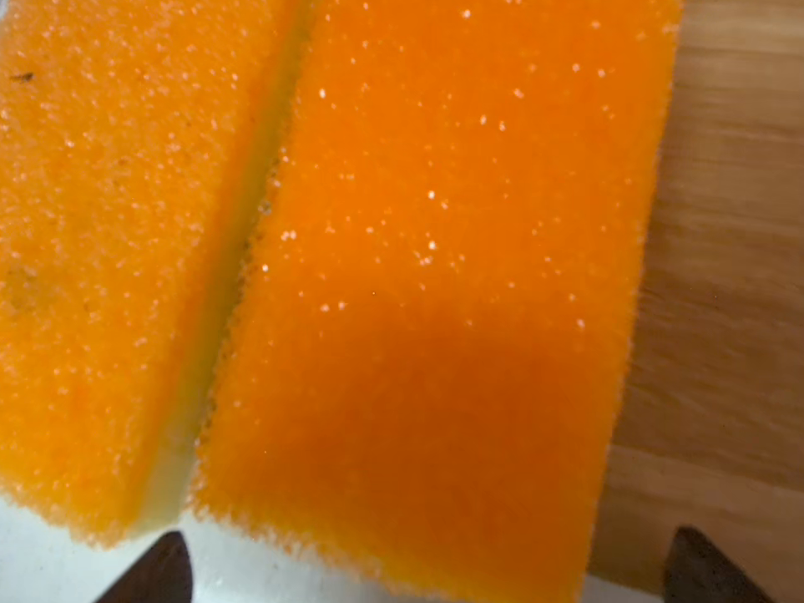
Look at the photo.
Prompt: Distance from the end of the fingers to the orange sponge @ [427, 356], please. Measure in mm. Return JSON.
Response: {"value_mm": 32}

